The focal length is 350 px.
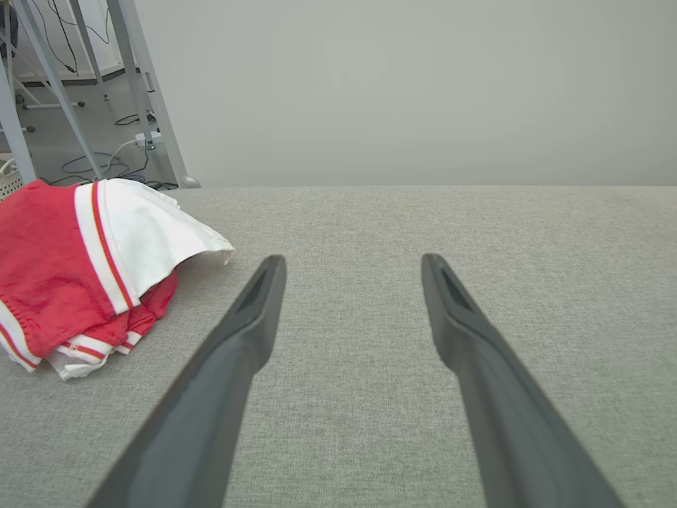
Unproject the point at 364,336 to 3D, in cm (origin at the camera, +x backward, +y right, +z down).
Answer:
(-25.7, 1.9, 6.1)

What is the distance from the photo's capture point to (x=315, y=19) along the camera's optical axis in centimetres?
51.8

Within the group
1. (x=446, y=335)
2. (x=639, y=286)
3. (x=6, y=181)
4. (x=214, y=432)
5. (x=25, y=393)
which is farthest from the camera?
(x=6, y=181)

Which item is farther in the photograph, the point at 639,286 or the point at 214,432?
the point at 639,286

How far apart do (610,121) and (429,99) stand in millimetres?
315

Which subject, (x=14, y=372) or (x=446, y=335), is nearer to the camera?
(x=446, y=335)

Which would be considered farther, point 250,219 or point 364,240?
point 250,219

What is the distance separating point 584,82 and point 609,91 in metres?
0.047

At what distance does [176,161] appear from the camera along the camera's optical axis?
717 millimetres

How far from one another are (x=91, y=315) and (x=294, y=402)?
0.492ft

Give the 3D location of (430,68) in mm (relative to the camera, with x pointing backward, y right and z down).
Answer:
(-548, 150, -302)

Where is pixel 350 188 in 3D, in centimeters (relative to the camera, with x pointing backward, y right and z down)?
(-45.5, 1.5, -8.7)

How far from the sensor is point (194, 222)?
0.284 metres

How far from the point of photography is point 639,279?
29.2 cm

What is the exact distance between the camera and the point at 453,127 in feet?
1.991

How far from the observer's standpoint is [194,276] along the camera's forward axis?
0.313m

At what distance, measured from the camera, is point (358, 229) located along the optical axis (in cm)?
36.1

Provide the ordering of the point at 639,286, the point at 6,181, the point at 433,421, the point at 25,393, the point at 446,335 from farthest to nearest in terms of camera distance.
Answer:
the point at 6,181
the point at 639,286
the point at 25,393
the point at 433,421
the point at 446,335

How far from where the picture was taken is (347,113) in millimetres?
611

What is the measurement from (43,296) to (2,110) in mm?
940

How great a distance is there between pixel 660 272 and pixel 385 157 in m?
0.459

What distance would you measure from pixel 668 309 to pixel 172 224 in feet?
1.301

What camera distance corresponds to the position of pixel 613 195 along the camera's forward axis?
16.90 inches
